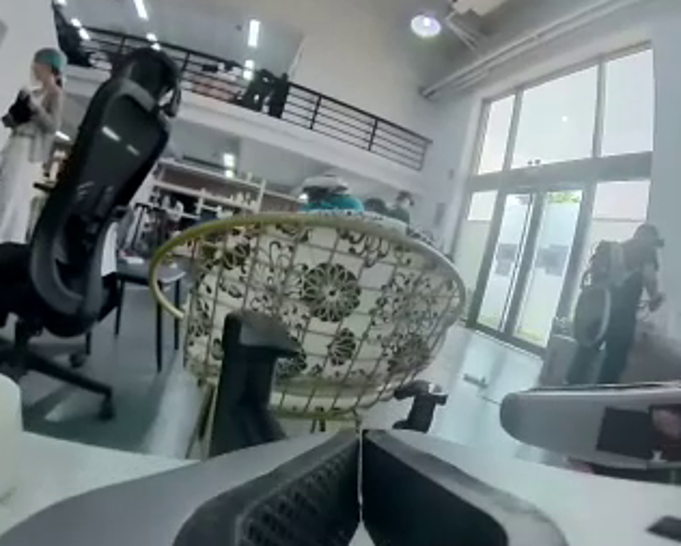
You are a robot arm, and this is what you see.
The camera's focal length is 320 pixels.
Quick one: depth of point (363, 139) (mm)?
5667 mm
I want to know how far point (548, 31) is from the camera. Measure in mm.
3379 mm
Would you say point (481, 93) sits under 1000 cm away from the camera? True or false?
true
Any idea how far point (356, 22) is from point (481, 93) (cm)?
252.3 cm
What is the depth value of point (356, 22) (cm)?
487.4 cm
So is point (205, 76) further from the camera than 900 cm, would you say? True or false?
false
